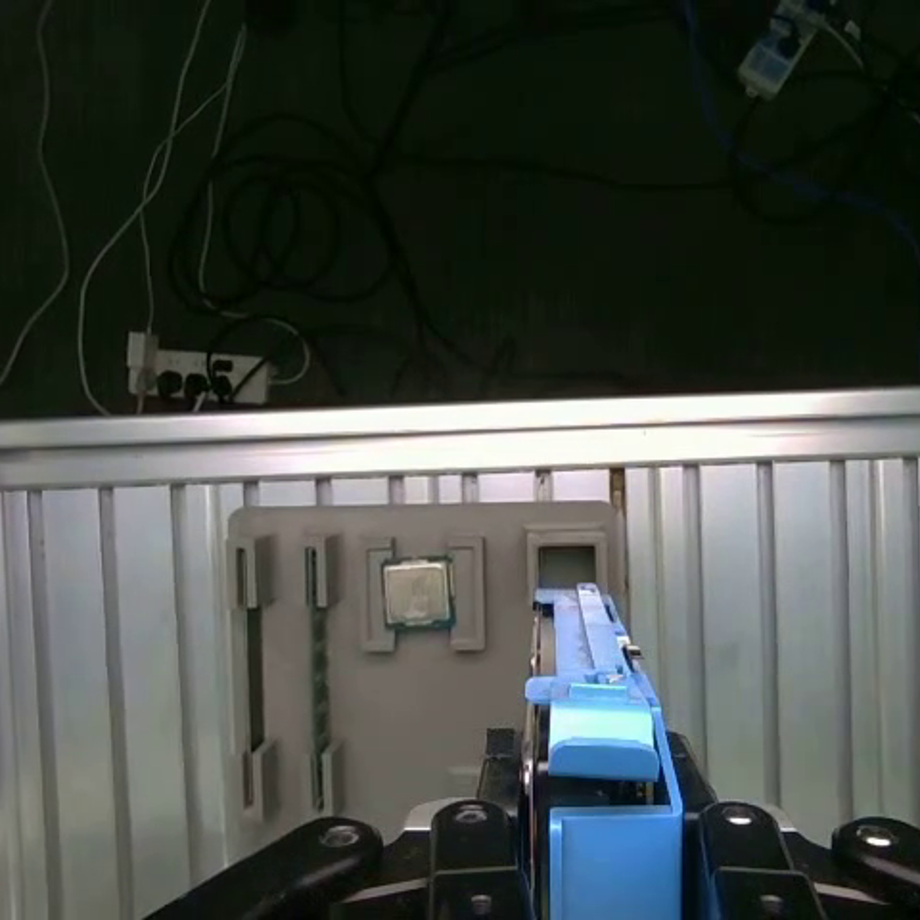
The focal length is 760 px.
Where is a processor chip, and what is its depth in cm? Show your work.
Location: (418, 593)
Opposite edges: (417, 558), (419, 627)
Apparent span = sqrt((419 - 417)**2 + (627 - 558)**2) = 69 px
Real span ~ 3.6 cm
Distance = focal length * real span / apparent span = 760 * 3.6 / 69 = 39.7 cm
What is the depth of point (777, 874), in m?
0.10
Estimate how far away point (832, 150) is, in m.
1.23
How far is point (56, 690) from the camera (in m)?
0.41
